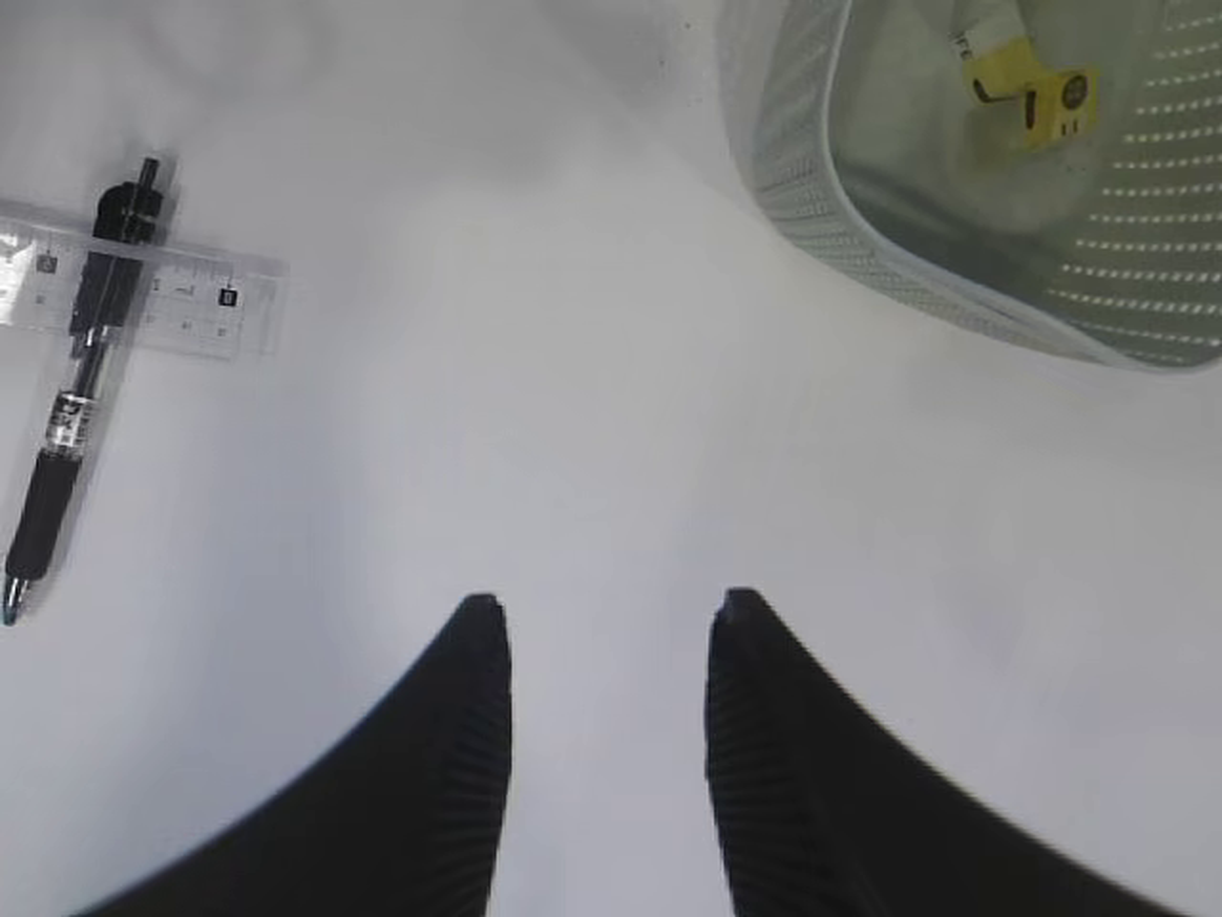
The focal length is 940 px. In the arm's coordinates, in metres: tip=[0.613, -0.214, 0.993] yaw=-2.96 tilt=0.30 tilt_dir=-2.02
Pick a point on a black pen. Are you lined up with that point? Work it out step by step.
Black pen: at (79, 383)
Spot straight below the gripper: (484, 391)
Error right in the picture ≈ -0.121 m
Error up in the picture ≈ 0.006 m
Picture right, in the arm's axes = (cos(yaw), sin(yaw)) = (cos(-2.96), sin(-2.96)) = (-0.984, -0.181)
Picture up, in the arm's axes = (-sin(yaw), cos(yaw)) = (0.181, -0.984)
Move = error right × picture right + error up × picture up = -0.121 × (-0.984, -0.181) + 0.006 × (0.181, -0.984) = (0.120, 0.016) m
New position = tip + move = (0.613, -0.214) + (0.120, 0.016) = (0.733, -0.198) m
Length of the move = √(0.120² + 0.016²) = 0.121 m
Lined up (within 0.02 m)? 0.121 ≥ 0.02, so no
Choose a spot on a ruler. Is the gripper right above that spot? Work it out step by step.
Ruler: at (191, 304)
Spot straight below the gripper: (484, 391)
Error right in the picture ≈ -0.088 m
Error up in the picture ≈ 0.029 m
Picture right, in the arm's axes = (cos(yaw), sin(yaw)) = (cos(-2.96), sin(-2.96)) = (-0.984, -0.181)
Picture up, in the arm's axes = (-sin(yaw), cos(yaw)) = (0.181, -0.984)
Move = error right × picture right + error up × picture up = -0.088 × (-0.984, -0.181) + 0.029 × (0.181, -0.984) = (0.092, -0.013) m
New position = tip + move = (0.613, -0.214) + (0.092, -0.013) = (0.705, -0.227) m
Length of the move = √(0.092² + (-0.013)²) = 0.093 m
Lined up (within 0.02 m)? 0.093 ≥ 0.02, so no
